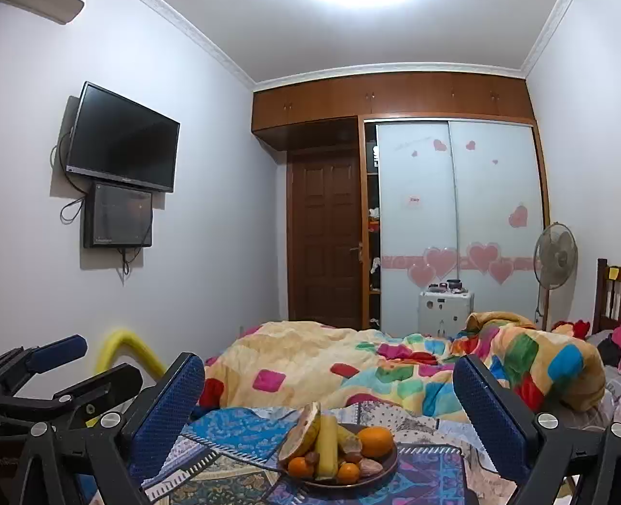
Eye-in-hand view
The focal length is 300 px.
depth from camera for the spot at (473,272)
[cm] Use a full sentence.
The spot at (473,272) appears at a camera distance of 203.2 cm.
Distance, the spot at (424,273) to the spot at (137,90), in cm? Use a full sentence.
A straight line from the spot at (424,273) to the spot at (137,90) would be 232.1 cm long.
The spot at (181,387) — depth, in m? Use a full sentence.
In camera coordinates, the spot at (181,387) has a depth of 0.094 m.
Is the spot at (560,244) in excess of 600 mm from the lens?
Yes
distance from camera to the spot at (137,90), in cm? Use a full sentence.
The spot at (137,90) appears at a camera distance of 129.8 cm.
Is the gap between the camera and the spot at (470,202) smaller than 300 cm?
Yes
